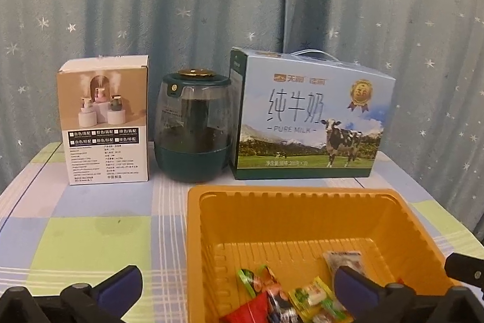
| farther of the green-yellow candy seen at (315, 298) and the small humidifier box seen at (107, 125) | the small humidifier box |
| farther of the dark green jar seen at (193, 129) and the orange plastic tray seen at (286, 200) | the dark green jar |
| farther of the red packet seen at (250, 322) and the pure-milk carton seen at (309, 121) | the pure-milk carton |
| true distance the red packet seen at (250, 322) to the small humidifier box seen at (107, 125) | 33 centimetres |
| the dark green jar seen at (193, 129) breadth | 11 centimetres |
